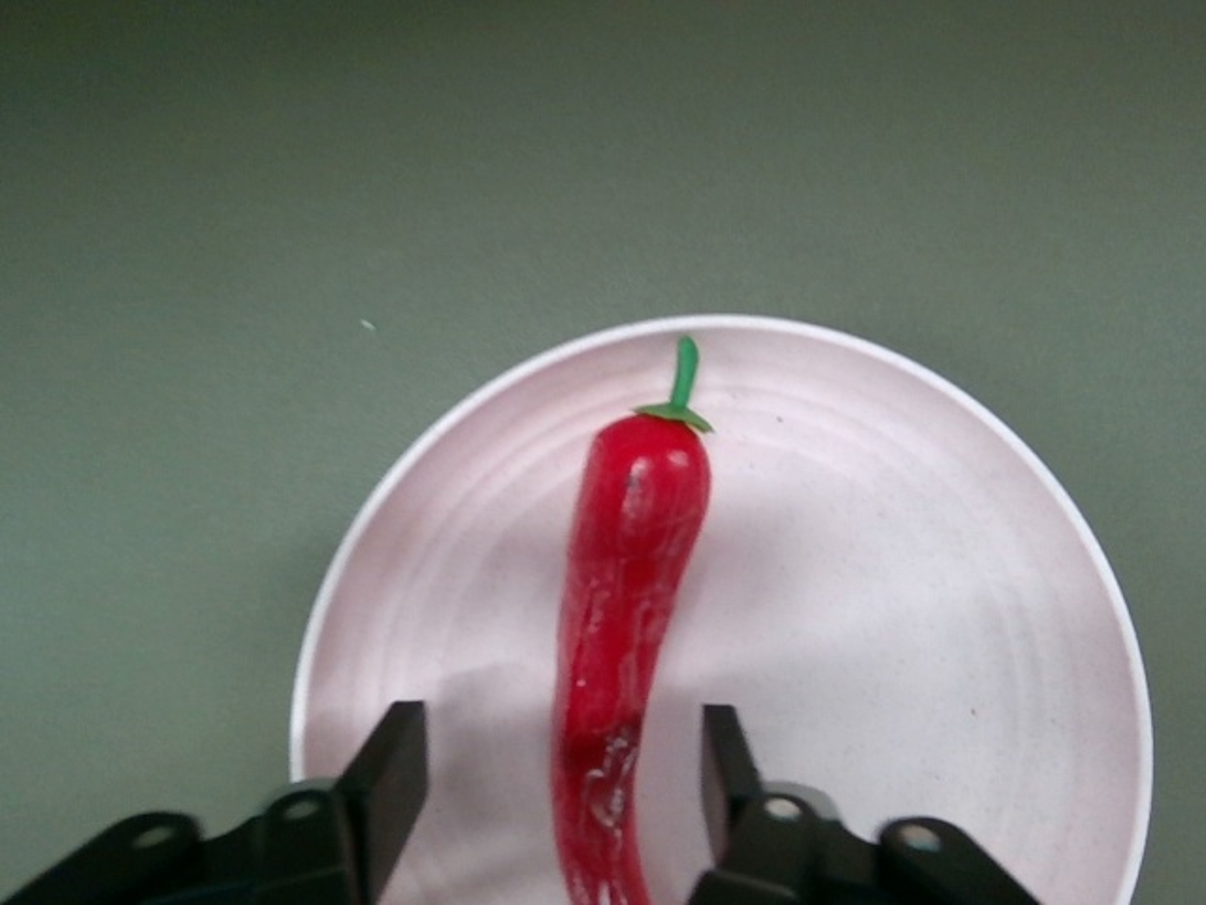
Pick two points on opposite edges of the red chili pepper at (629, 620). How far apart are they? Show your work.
Real span ≈ 2.6 cm
Endpoints: (560, 610), (668, 627)
Apparent span = √((668 − 560)² + (627 − 610)²) = 109 px
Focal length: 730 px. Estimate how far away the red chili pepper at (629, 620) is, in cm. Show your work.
Depth = focal length × real span / apparent span = 730 × 2.6 / 109 = 17.4 cm
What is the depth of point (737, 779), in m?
0.124
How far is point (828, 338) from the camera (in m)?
0.171
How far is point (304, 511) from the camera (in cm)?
19.4
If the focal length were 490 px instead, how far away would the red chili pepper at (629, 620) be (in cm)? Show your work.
Depth = focal length × real span / apparent span = 490 × 2.6 / 109 = 11.7 cm
